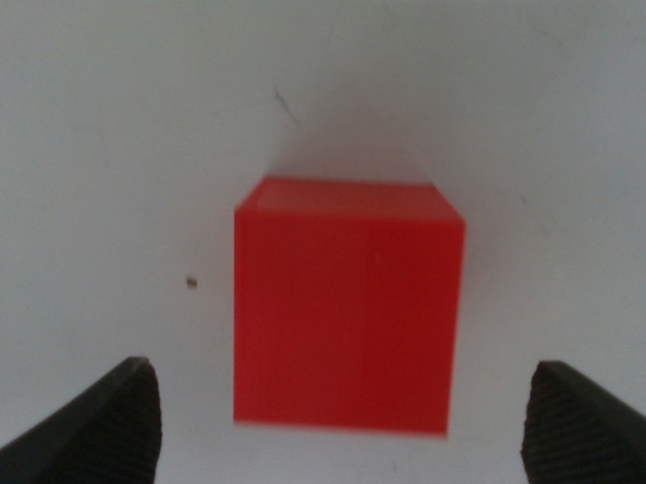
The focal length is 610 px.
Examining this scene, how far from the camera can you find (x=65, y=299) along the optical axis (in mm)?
186

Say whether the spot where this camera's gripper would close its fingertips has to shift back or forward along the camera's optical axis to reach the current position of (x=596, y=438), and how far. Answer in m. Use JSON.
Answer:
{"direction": "back", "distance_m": 0.025}

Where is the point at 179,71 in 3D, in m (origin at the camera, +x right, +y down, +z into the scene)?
(-0.040, -0.047, 0.169)

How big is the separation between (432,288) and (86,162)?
0.11m

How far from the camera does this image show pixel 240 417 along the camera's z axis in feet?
0.47

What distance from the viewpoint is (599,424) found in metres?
0.09

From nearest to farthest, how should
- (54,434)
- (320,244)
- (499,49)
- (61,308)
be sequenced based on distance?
(54,434) → (320,244) → (499,49) → (61,308)

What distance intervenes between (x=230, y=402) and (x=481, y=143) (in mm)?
111

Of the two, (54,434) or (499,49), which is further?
(499,49)

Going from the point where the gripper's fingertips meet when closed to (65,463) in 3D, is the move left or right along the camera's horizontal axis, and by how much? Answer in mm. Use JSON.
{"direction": "left", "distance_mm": 37}

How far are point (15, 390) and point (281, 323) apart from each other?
4.30 inches

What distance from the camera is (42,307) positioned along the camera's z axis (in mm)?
187

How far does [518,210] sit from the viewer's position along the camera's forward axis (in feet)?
0.58

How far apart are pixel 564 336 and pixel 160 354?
12.4cm

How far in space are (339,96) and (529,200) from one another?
6.2 cm

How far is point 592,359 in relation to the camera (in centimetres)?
18.8

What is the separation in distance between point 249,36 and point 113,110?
0.04 m

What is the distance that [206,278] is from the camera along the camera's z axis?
0.18 metres

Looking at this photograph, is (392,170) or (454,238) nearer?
(454,238)

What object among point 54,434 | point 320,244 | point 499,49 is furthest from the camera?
point 499,49

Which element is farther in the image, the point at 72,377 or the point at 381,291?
the point at 72,377

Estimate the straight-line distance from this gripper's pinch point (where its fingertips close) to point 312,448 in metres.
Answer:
0.09

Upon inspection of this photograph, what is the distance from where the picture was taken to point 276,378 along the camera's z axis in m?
0.14

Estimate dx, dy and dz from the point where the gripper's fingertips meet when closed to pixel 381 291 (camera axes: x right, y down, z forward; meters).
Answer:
(0.009, -0.020, 0.018)

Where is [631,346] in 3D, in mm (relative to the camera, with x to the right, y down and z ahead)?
(93, 31, 187)

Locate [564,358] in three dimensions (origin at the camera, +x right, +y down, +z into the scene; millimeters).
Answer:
(74, 35, 188)

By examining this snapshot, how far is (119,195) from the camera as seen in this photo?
0.18 metres
